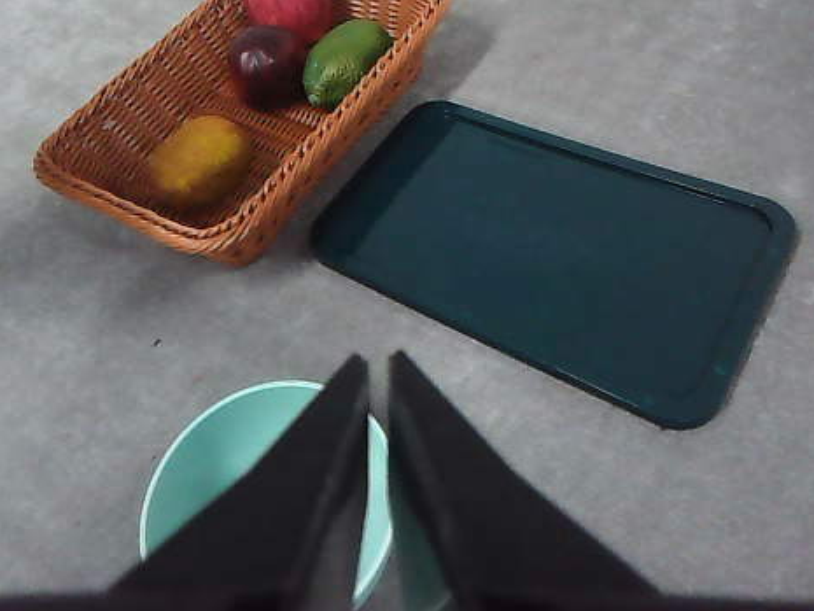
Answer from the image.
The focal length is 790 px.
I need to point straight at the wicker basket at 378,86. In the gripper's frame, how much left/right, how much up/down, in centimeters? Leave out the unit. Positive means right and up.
0.3, -5.5
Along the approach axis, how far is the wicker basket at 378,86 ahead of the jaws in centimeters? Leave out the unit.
41.7
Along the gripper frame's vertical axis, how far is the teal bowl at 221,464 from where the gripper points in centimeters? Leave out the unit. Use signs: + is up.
-20.1
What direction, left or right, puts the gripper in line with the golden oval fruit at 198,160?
left
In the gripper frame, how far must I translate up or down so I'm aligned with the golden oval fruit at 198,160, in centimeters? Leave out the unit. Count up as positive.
-10.0
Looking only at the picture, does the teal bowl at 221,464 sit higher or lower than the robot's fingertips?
lower
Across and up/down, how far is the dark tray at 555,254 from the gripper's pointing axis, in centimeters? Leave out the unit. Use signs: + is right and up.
11.0, -13.8
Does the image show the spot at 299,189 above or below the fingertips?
above
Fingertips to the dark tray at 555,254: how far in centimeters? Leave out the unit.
37.3
